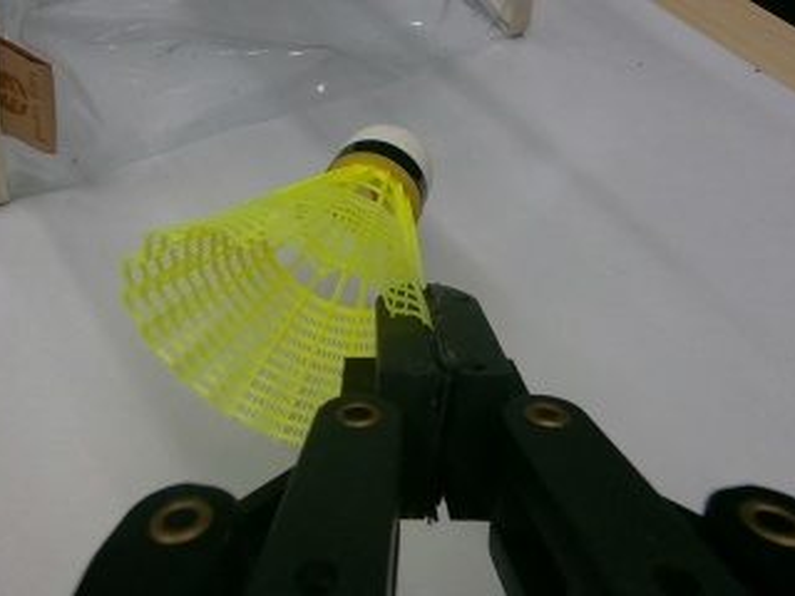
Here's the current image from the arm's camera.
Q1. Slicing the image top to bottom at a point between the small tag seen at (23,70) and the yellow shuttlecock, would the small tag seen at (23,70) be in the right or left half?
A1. Left.

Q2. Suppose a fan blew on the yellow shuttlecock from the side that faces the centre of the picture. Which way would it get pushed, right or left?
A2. Left.

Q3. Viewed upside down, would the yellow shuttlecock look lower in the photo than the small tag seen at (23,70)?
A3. No.

